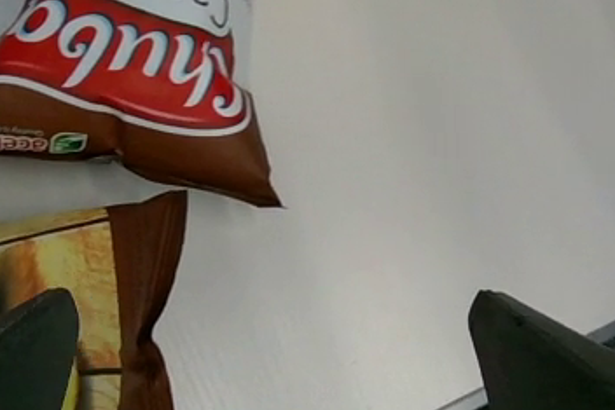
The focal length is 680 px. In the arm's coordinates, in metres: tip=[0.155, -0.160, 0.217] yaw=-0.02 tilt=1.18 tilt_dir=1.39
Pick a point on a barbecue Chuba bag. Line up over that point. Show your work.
Barbecue Chuba bag: pixel (102, 400)
Going straight down, the gripper lands at: (149, 360)
Error right in the image ~ -0.021 m
Error up in the image ~ -0.017 m
Image right, in the arm's axes = (cos(yaw), sin(yaw)) = (cos(-0.02), sin(-0.02)) = (1.000, -0.020)
Image up, in the arm's axes = (-sin(yaw), cos(yaw)) = (0.020, 1.000)
Move = error right * image right + error up * image up = -0.021 * (1.000, -0.020) + (-0.017) * (0.020, 1.000) = (-0.021, -0.017) m
Goal = tip + move = (0.155, -0.160) + (-0.021, -0.017) = (0.134, -0.177) m
Length of the move = sqrt((-0.021)**2 + (-0.017)**2) = 0.027 m
Lined up to begin with (within 0.02 m)? 0.027 >= 0.02, so no
